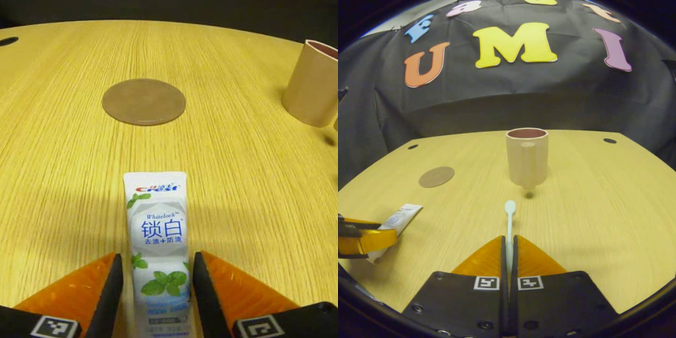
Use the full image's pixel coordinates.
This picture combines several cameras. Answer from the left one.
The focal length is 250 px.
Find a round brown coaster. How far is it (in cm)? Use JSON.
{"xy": [143, 102], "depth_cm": 26.0}
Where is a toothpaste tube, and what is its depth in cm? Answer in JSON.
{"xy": [157, 262], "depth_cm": 12.6}
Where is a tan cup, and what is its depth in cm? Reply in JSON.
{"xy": [319, 83], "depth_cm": 21.5}
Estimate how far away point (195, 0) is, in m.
0.460
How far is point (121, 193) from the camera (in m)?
0.179
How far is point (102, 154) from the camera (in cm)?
20.4
